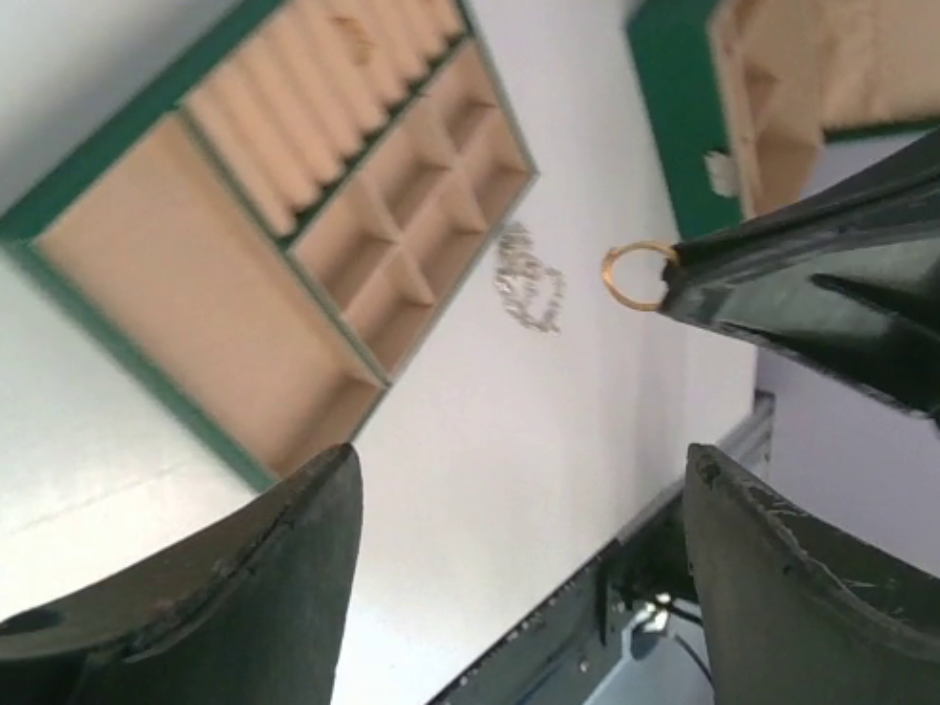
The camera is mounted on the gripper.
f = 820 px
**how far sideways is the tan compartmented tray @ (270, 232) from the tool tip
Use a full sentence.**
The horizontal offset in the image from the tool tip to the tan compartmented tray @ (270, 232) is 9 centimeters left.

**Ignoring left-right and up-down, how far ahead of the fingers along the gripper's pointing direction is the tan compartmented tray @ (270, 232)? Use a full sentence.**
The forward distance from the fingertips along the gripper's axis to the tan compartmented tray @ (270, 232) is 15 centimeters.

